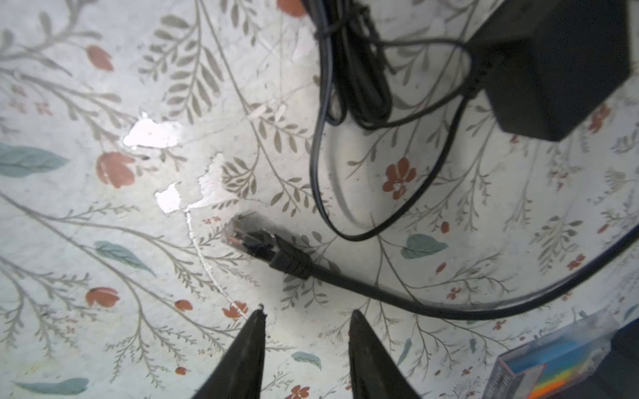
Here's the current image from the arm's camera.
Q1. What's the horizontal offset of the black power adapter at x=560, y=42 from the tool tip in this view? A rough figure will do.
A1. 0.08 m right

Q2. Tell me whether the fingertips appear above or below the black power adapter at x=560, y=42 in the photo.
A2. Below

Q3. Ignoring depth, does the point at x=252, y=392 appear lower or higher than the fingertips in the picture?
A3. Lower

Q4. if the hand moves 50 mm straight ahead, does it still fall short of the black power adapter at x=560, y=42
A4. No

